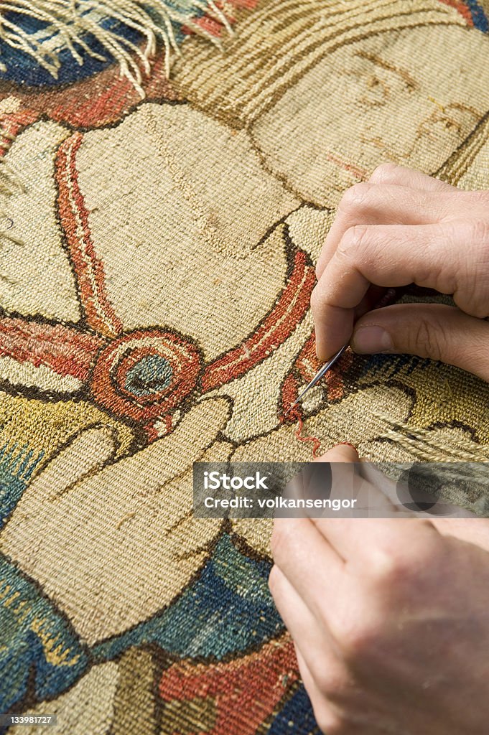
[request] Estimate depth: the sewing needle located at <318, 376>. Use cm.
[reply] about 32.8 cm
